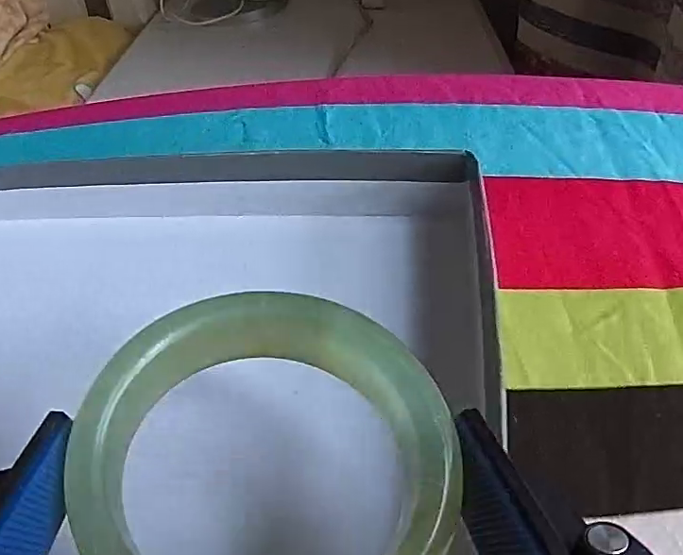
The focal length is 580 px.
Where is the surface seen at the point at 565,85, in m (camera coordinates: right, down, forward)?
(0.135, -0.111, 0.314)

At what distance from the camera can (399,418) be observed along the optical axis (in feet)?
0.372

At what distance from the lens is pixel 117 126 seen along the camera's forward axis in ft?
1.042

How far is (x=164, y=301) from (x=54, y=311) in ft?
0.161

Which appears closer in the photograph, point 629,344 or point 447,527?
point 447,527

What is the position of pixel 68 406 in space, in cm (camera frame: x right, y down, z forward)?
(-9.4, 4.6, 18.4)

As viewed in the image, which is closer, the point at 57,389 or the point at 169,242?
the point at 57,389

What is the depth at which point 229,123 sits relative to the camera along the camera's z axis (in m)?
0.307

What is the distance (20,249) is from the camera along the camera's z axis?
24.4 cm

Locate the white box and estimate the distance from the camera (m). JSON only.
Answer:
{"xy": [482, 253], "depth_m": 0.191}

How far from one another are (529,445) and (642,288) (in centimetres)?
8.6

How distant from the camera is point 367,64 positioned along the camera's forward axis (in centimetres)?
64.2

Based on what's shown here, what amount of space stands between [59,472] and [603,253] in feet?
0.686

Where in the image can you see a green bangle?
[260,480]

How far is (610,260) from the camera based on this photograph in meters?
0.220

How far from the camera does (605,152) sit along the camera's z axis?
0.268 meters

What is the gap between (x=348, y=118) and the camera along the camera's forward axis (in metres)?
0.299

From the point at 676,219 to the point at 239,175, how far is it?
0.196 metres

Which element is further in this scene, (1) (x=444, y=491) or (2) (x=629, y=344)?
(2) (x=629, y=344)
